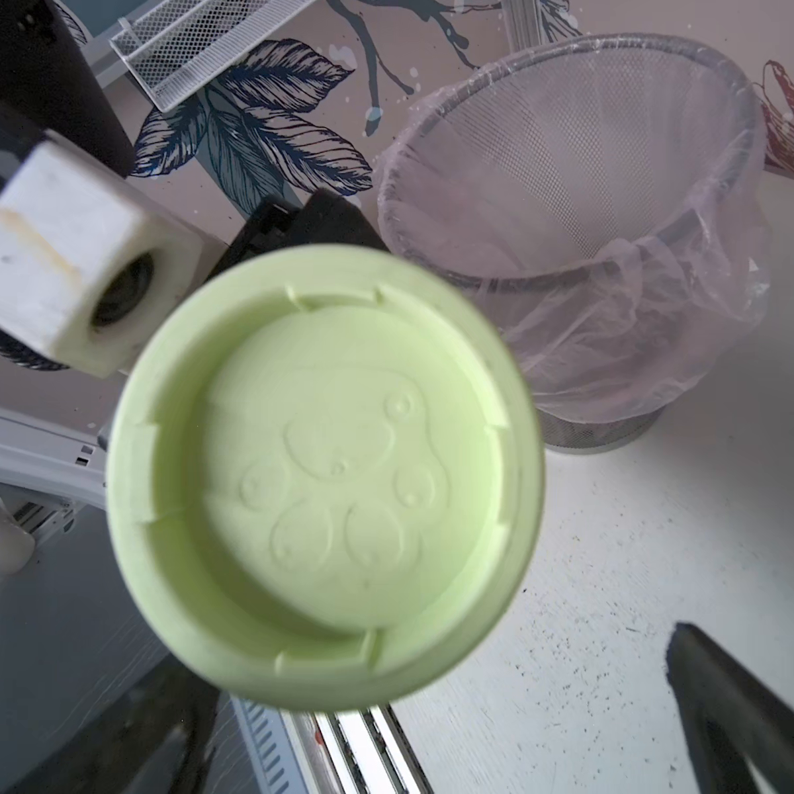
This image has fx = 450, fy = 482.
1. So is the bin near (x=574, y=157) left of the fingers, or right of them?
Right
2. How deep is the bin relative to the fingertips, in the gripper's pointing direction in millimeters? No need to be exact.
Around 386mm
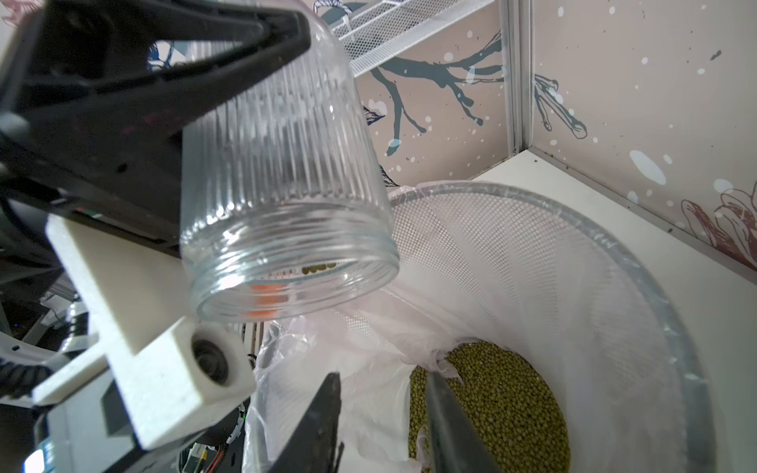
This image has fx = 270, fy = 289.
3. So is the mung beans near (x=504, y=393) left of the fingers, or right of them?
Right
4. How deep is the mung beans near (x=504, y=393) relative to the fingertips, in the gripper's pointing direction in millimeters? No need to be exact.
Around 145mm
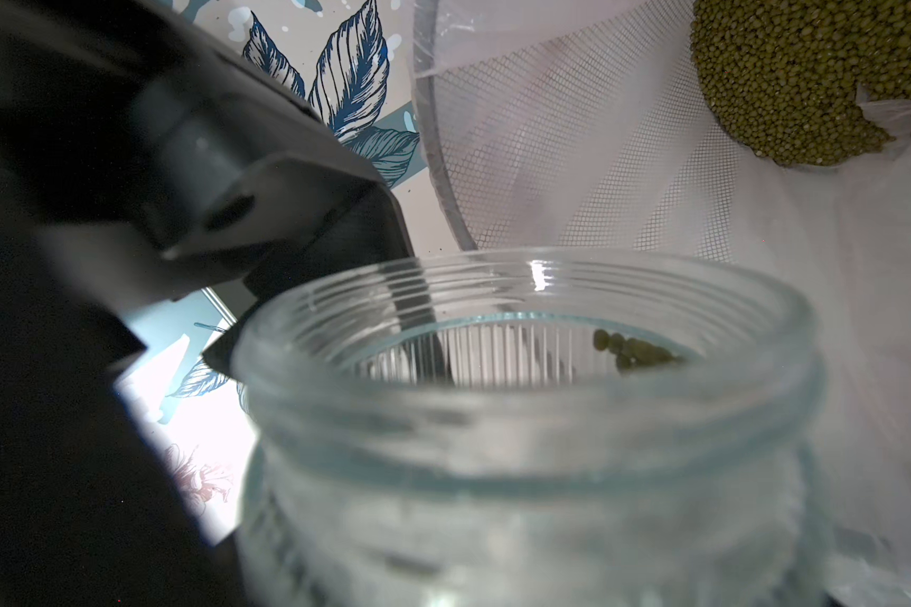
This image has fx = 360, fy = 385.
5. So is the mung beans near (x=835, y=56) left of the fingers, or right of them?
Right
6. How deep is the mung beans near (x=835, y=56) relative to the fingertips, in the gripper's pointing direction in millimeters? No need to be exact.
Around 190mm
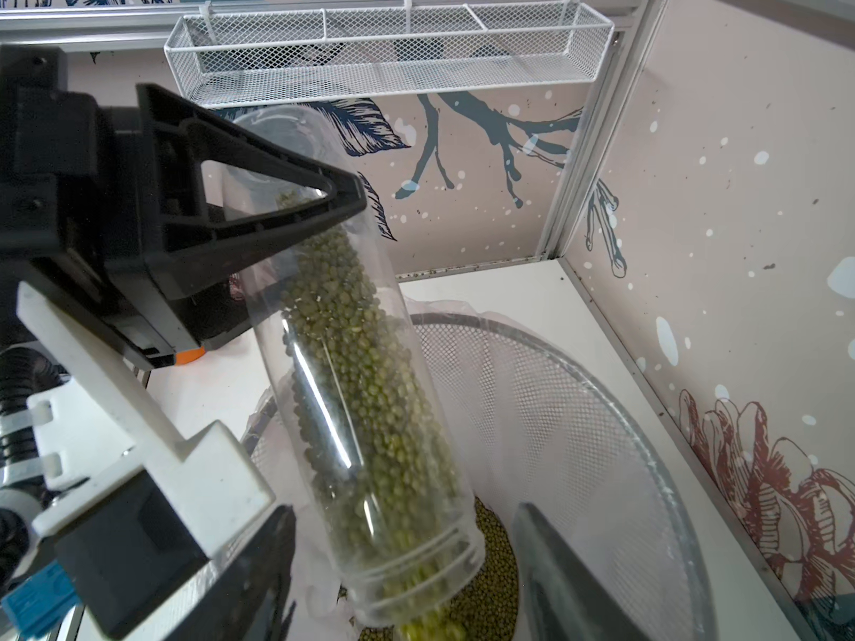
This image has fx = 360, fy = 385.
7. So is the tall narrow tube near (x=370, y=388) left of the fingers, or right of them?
Left
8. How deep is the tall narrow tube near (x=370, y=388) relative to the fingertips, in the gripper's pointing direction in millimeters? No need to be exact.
Around 42mm
